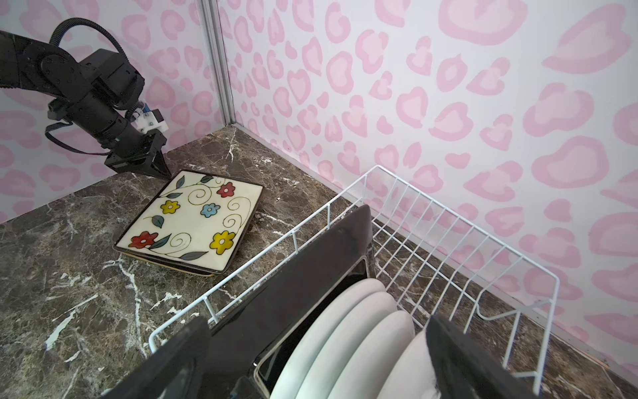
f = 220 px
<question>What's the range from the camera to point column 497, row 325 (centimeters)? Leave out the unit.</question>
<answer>39.9</answer>
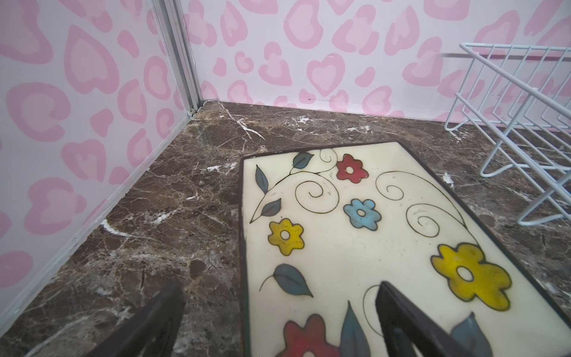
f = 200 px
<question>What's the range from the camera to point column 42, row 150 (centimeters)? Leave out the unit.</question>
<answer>22.7</answer>
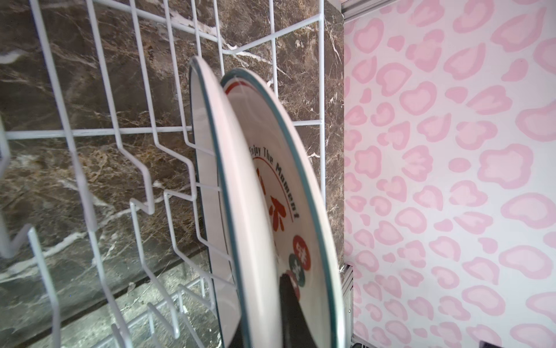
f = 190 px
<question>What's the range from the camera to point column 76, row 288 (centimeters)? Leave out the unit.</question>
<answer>15.1</answer>
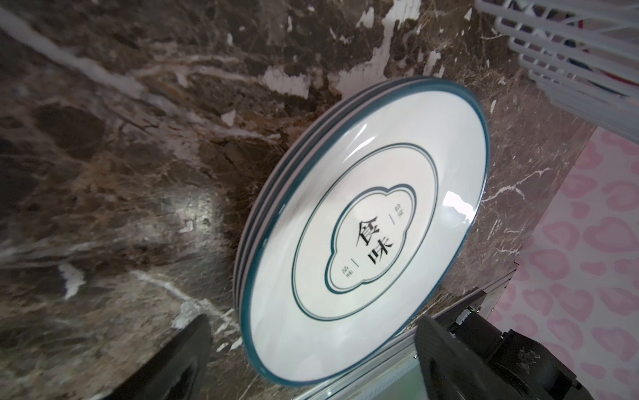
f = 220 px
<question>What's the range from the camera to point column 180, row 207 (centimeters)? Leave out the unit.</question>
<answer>10.3</answer>
